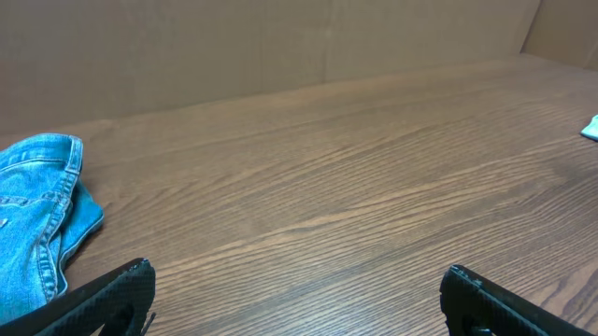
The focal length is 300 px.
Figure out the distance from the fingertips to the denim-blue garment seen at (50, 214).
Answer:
29.6cm
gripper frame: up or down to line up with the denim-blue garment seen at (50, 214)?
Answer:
down
